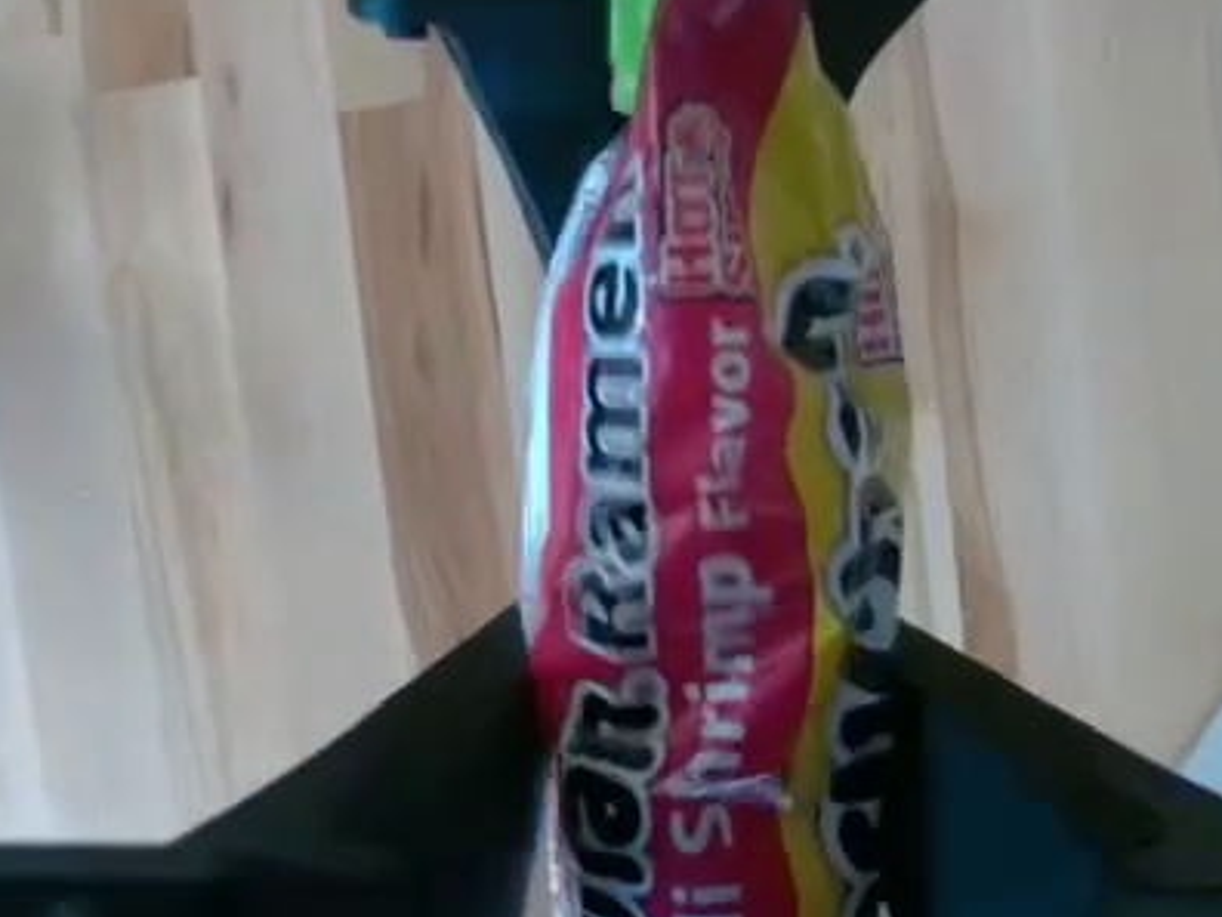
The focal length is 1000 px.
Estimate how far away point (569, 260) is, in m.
0.08
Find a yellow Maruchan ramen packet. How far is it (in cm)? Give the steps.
Position in the image: (720, 402)
Edges: (526, 474), (899, 485)
Apparent size = sqrt((899 - 526)^2 + (485 - 474)^2) = 373 px
Real size: about 3.1 cm
Distance from the camera = focal length * real size / apparent size = 1000 * 3.1 / 373 = 8.3 cm
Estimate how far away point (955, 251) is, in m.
0.30
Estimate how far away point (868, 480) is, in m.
0.08
